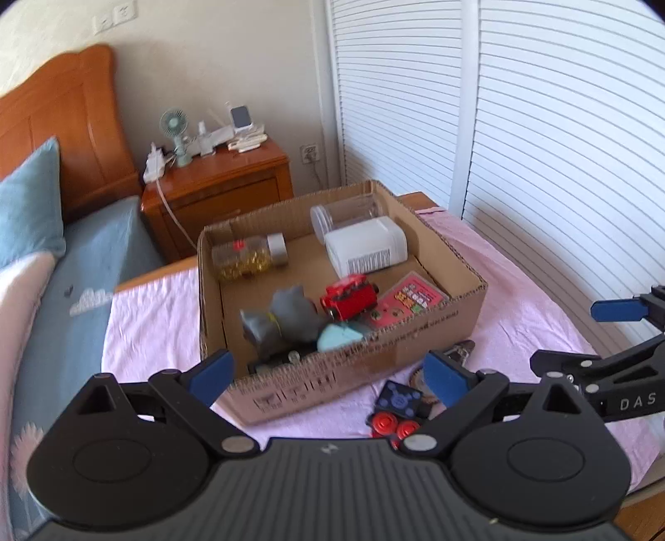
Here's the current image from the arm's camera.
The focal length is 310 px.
The red toy near 349,295 less wide than 30 mm?
A) Yes
B) No
Answer: B) No
Distance between the cardboard box near 262,397 and the pink blanket near 153,326 please
A) 158 mm
B) 224 mm
Answer: B) 224 mm
Distance of the pink blanket from the lens?
A) 199 mm
B) 360 mm
C) 651 mm
Answer: B) 360 mm
Could you work out the distance between the pink card near 412,294 and the nightstand near 220,187?
A) 1279 mm
B) 429 mm
C) 741 mm
Answer: C) 741 mm
How far does the camera sit from the red toy near 349,295?
A) 608 mm
B) 135 mm
C) 286 mm
Answer: C) 286 mm
